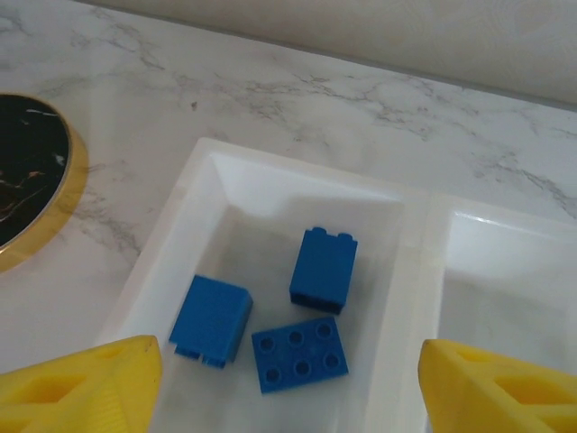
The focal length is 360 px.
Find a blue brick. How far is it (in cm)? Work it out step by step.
Location: (323, 270)
Edges: (297, 263), (350, 276)
Span in the image = sqrt((350 - 297)^2 + (276 - 263)^2) = 55 px
Actual span: about 3.1 cm
Depth = focal length * actual span / span in the image = 360 * 3.1 / 55 = 20.3 cm
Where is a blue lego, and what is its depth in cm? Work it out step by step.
Location: (301, 354)
Edges: (256, 364), (341, 344)
Span in the image = sqrt((341 - 256)^2 + (364 - 344)^2) = 87 px
Actual span: about 4.6 cm
Depth = focal length * actual span / span in the image = 360 * 4.6 / 87 = 19.0 cm
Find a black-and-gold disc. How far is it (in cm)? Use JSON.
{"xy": [42, 152], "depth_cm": 25.7}
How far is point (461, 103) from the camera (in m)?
0.294
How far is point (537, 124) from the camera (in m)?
0.282
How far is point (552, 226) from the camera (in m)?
0.159
